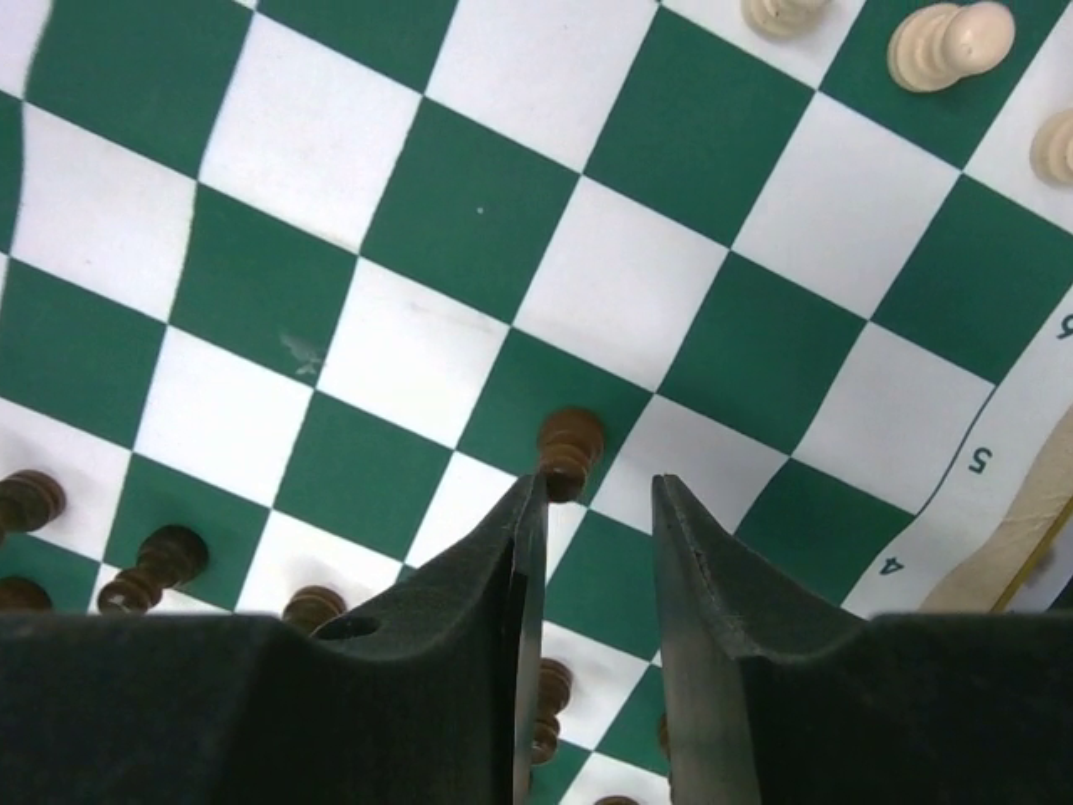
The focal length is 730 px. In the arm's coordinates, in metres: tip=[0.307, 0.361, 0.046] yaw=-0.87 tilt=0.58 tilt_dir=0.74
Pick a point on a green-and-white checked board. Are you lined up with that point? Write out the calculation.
Green-and-white checked board: pixel (304, 233)
Where the gripper would land: (603, 448)
Error right in the picture ~ -0.067 m
Error up in the picture ~ 0.049 m
Picture right, in the arm's axes = (cos(yaw), sin(yaw)) = (cos(-0.87), sin(-0.87)) = (0.645, -0.764)
Picture up, in the arm's axes = (-sin(yaw), cos(yaw)) = (0.764, 0.645)
Move = error right * picture right + error up * picture up = -0.067 * (0.645, -0.764) + 0.049 * (0.764, 0.645) = (-0.006, 0.083) m
New position = tip + move = (0.307, 0.361) + (-0.006, 0.083) = (0.301, 0.444) m
Length of the move = sqrt((-0.006)**2 + 0.083**2) = 0.083 m
Lined up (within 0.02 m)? 0.083 >= 0.02, so no
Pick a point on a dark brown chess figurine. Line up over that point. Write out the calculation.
Dark brown chess figurine: pixel (22, 507)
Where the gripper would land: (603, 448)
Error right in the picture ~ -0.146 m
Error up in the picture ~ -0.016 m
Picture right, in the arm's axes = (cos(yaw), sin(yaw)) = (cos(-0.87), sin(-0.87)) = (0.645, -0.764)
Picture up, in the arm's axes = (-sin(yaw), cos(yaw)) = (0.764, 0.645)
Move = error right * picture right + error up * picture up = -0.146 * (0.645, -0.764) + (-0.016) * (0.764, 0.645) = (-0.106, 0.101) m
New position = tip + move = (0.307, 0.361) + (-0.106, 0.101) = (0.201, 0.462) m
Length of the move = sqrt((-0.106)**2 + 0.101**2) = 0.146 m
Already lined up (within 0.02 m)? 0.146 >= 0.02, so no
